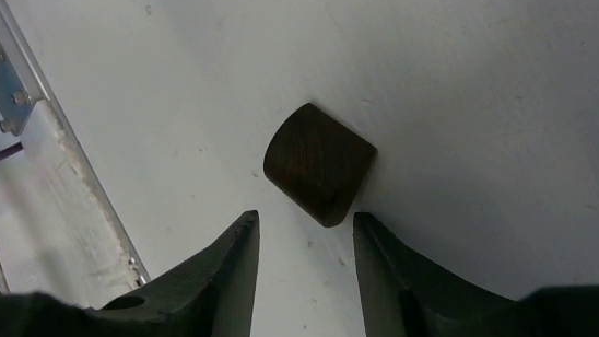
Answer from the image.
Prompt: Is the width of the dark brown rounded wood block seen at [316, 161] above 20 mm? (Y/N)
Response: Y

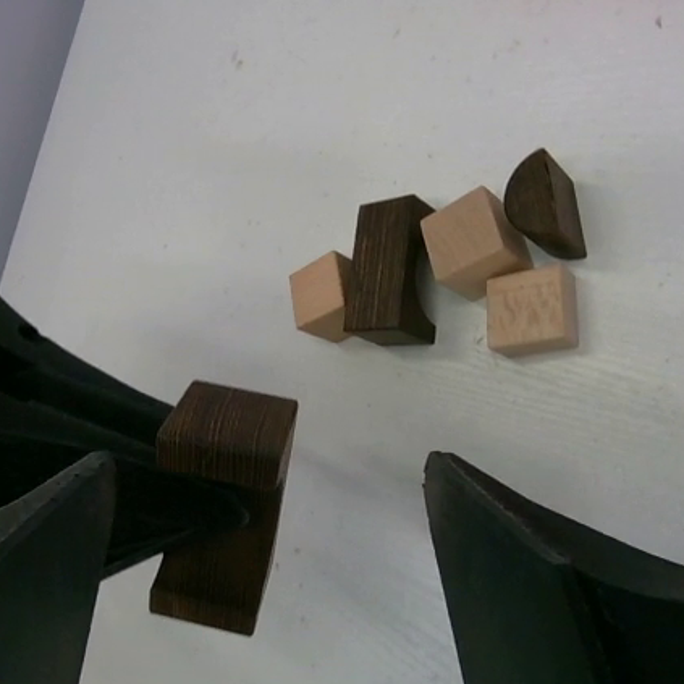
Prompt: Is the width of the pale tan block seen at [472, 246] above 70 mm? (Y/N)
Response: N

